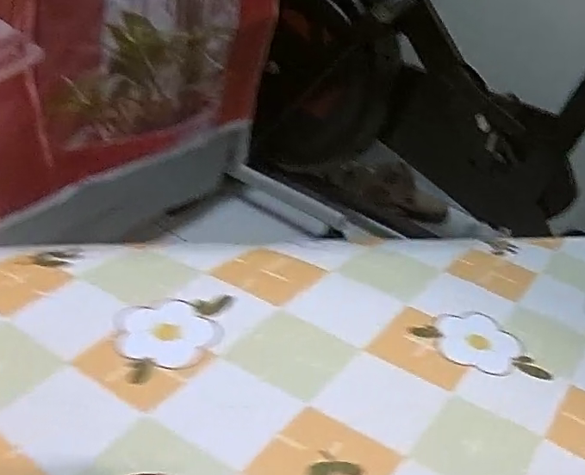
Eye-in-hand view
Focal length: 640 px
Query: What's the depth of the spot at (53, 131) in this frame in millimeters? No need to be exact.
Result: 925mm
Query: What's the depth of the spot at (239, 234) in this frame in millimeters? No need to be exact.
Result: 1310mm
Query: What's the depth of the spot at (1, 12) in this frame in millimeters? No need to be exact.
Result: 756mm
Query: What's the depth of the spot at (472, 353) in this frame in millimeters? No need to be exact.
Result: 360mm
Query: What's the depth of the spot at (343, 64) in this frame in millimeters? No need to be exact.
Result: 1242mm
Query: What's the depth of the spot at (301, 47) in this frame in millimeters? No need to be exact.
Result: 1281mm
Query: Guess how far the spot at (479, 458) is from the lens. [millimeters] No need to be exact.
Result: 293mm
